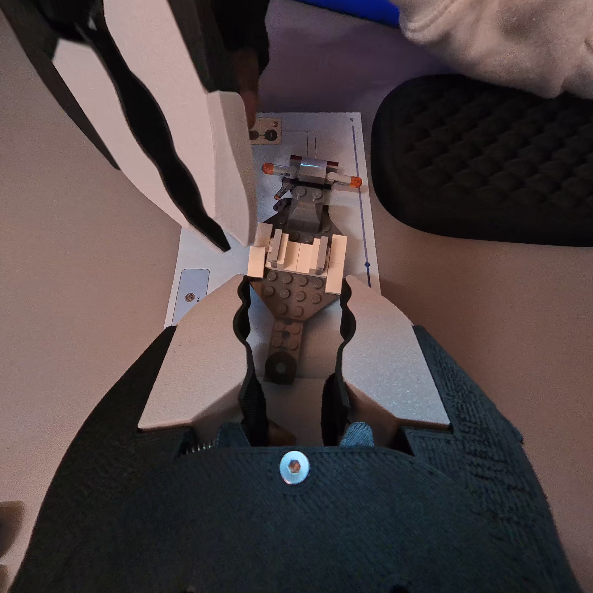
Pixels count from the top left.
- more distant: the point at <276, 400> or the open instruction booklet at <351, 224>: the open instruction booklet at <351, 224>
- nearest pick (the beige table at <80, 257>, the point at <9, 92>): the beige table at <80, 257>
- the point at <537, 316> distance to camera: 14.9 cm
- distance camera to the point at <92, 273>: 15.3 cm
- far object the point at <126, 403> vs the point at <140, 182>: the point at <140, 182>
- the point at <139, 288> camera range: 15.1 cm
